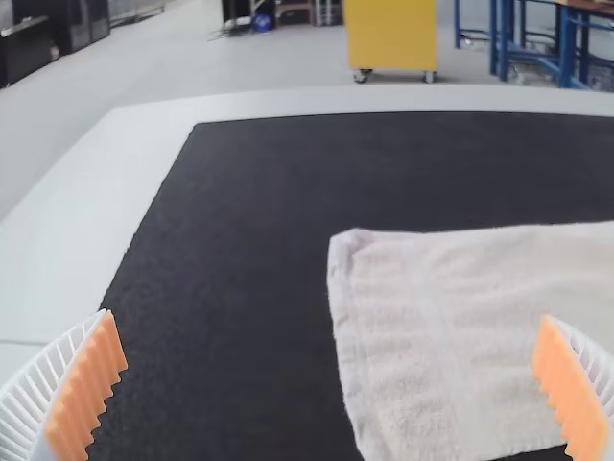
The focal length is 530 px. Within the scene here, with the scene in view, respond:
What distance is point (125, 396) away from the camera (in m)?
0.340

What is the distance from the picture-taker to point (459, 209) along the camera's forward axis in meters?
0.555

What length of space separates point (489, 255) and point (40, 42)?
6.450 m

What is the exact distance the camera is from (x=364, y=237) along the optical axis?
0.507 m

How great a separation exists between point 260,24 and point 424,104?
5.308m

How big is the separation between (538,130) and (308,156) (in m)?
0.377

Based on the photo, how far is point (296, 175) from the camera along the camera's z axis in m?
0.647

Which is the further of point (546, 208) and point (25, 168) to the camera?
point (25, 168)

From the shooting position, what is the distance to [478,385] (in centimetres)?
33.9

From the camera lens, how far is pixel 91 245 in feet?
1.751

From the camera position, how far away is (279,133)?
78.4cm

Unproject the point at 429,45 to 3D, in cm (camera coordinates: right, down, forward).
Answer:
(68.2, -134.8, 340.6)

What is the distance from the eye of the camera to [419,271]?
460 mm

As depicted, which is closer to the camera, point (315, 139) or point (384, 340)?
point (384, 340)

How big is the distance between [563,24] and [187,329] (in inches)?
114.98

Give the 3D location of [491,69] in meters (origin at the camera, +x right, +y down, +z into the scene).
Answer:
(1.343, -1.422, 4.043)

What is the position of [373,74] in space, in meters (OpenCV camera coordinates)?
(0.318, -1.234, 3.786)

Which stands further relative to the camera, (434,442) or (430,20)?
(430,20)

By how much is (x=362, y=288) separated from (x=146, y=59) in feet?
16.941

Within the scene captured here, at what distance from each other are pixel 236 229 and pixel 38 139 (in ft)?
10.547

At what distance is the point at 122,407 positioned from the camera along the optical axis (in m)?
0.330

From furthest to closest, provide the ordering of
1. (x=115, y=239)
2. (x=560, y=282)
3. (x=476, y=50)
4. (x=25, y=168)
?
(x=476, y=50), (x=25, y=168), (x=115, y=239), (x=560, y=282)

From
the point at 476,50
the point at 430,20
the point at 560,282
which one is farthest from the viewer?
the point at 476,50
